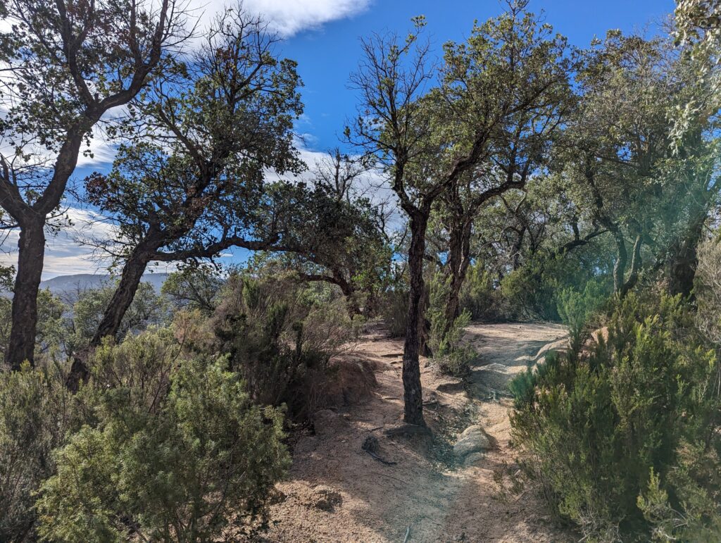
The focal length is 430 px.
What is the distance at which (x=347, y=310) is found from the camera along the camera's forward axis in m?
12.7

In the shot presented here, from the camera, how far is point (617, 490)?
11.1 ft

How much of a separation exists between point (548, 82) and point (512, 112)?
3.65ft

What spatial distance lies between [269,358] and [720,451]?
5151 mm

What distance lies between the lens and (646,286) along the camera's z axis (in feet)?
42.2

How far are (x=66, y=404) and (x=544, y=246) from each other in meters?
22.9

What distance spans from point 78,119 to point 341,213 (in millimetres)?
4657

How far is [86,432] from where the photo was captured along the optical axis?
116 inches

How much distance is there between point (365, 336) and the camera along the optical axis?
1402 centimetres

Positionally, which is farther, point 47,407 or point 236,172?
point 236,172

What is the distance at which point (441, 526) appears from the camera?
14.0ft

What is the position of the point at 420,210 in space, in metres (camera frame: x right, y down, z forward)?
(0.99, -1.01, 7.05)

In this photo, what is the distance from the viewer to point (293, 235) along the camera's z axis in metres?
8.09

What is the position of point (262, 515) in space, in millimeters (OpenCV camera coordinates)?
(-762, 1909, 3342)

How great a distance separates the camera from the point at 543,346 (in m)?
10.3

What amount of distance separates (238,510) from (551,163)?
9.79 metres

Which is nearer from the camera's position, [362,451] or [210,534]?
[210,534]

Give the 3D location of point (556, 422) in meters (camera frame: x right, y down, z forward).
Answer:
(1.75, 1.35, 3.82)

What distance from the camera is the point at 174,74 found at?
27.2 feet

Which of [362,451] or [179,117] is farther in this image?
[179,117]

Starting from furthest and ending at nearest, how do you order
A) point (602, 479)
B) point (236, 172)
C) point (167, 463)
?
1. point (236, 172)
2. point (602, 479)
3. point (167, 463)

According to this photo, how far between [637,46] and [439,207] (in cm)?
849

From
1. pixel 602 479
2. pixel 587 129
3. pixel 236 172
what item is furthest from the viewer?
pixel 587 129
